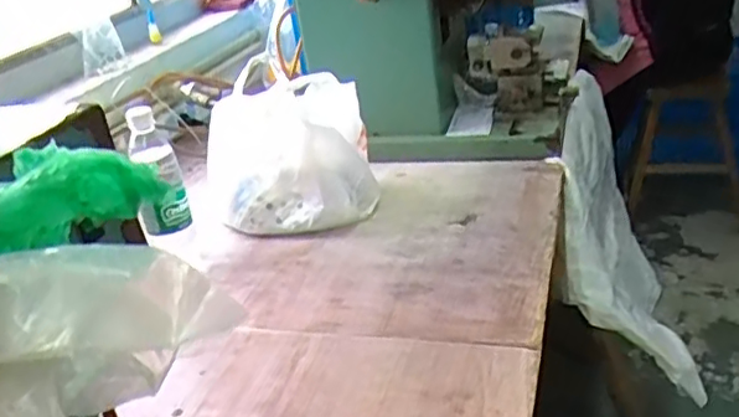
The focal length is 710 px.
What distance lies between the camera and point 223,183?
1031 mm

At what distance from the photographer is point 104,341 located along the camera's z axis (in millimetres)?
129

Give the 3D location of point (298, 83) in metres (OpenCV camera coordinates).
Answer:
(-0.097, -0.169, 0.959)

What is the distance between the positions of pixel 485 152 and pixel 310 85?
0.362 metres

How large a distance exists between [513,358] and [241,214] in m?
0.470

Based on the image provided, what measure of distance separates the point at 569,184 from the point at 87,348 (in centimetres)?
102.8

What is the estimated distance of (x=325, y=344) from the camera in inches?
30.60

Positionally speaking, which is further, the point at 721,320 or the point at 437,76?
the point at 721,320

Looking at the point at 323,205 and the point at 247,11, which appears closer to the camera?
the point at 323,205

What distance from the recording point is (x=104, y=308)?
13.0 centimetres

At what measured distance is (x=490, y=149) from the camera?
3.851 feet

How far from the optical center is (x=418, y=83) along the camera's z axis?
3.741 feet

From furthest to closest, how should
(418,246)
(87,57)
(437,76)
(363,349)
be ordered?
1. (87,57)
2. (437,76)
3. (418,246)
4. (363,349)

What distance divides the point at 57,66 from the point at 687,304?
5.863 feet

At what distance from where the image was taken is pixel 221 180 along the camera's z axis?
1.033 metres

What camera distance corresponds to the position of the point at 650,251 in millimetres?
2380

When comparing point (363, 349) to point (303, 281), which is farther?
point (303, 281)

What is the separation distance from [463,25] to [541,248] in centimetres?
43.0

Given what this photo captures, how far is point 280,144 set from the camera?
3.213 ft

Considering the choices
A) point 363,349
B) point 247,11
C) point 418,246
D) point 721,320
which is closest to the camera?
point 363,349

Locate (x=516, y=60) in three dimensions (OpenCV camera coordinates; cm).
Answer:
(22.2, -22.4, 106.9)

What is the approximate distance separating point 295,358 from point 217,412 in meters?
0.100

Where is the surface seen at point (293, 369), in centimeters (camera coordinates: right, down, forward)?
(-8.0, 16.8, 74.1)
